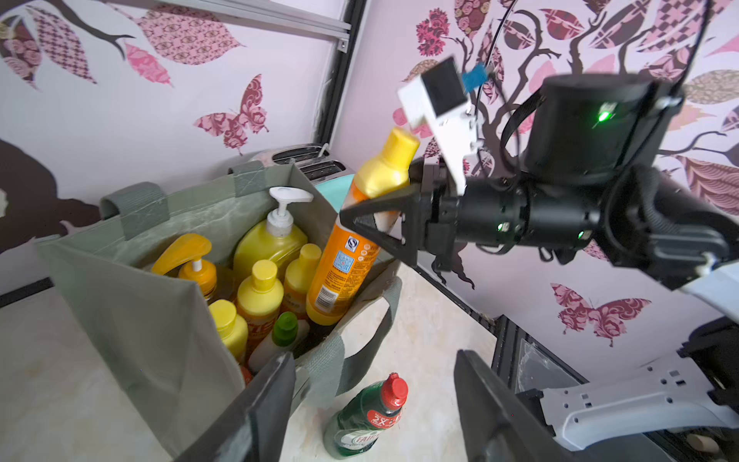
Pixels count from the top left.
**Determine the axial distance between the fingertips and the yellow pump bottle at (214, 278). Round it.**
18 centimetres forward.

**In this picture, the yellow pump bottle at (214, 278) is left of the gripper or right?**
I'm going with left.

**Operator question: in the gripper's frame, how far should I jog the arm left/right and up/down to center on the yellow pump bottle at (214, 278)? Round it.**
Go 18 centimetres left and 10 centimetres down.

